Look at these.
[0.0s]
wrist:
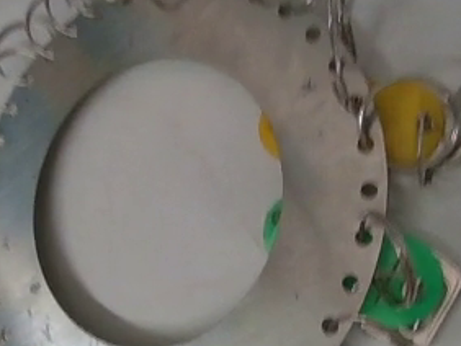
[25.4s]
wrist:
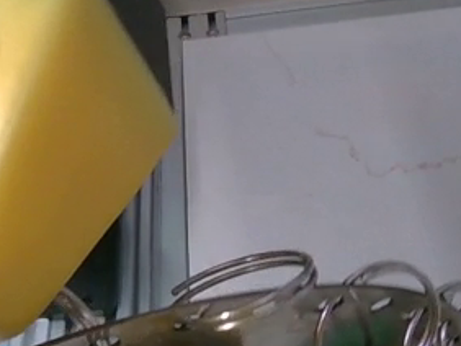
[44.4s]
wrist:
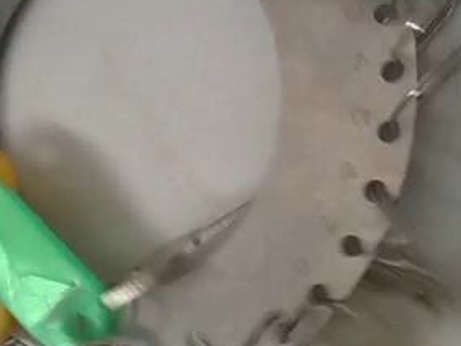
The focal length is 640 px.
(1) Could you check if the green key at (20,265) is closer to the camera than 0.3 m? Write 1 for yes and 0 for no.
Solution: 1
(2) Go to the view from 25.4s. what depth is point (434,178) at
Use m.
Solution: That's 0.516 m.
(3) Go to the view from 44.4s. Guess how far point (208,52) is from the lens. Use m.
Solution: About 0.153 m.
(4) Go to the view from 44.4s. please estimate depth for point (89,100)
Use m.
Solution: It's 0.165 m away.
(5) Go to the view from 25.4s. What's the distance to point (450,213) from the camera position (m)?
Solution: 0.494 m, roughly.
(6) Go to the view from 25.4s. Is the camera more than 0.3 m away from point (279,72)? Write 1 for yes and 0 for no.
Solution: 1
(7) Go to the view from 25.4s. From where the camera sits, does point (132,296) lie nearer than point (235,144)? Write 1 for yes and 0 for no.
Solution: 1
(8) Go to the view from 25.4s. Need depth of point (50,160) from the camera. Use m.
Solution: Close to 0.063 m.
